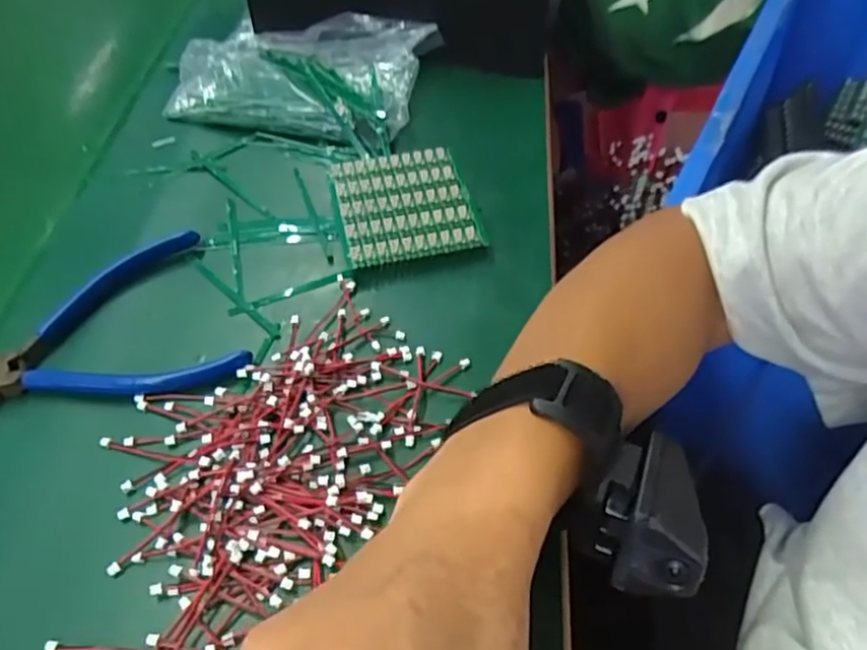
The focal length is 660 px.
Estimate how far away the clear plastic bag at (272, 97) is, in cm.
47.7
